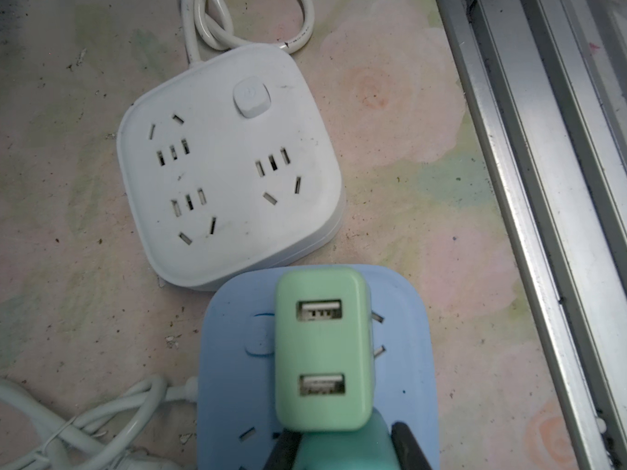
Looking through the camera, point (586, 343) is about 13.2 cm away.
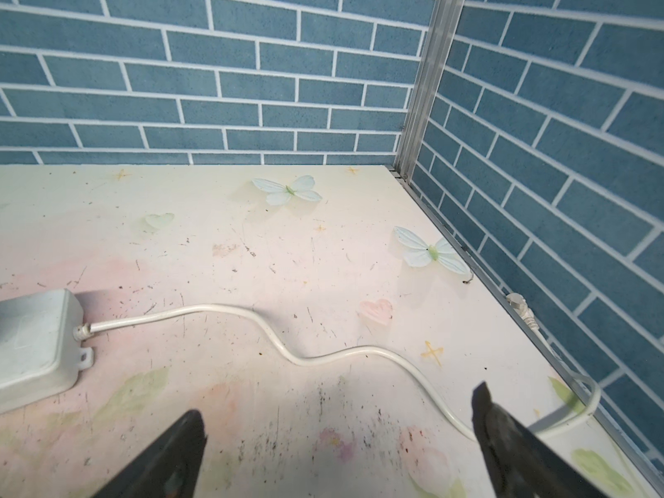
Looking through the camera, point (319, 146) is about 57.4 cm away.
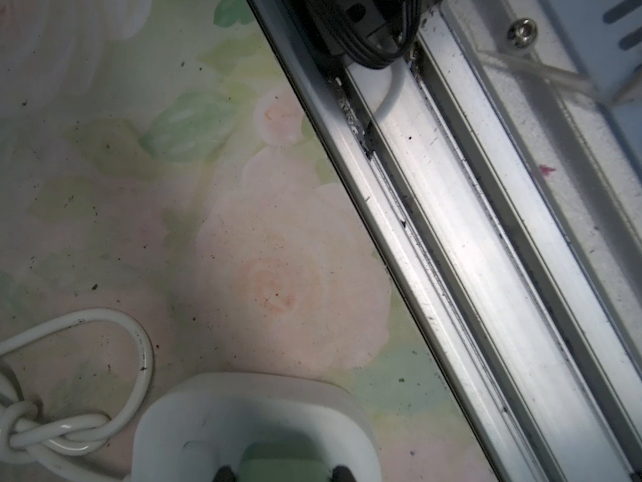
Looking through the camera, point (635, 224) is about 14.3 cm away.
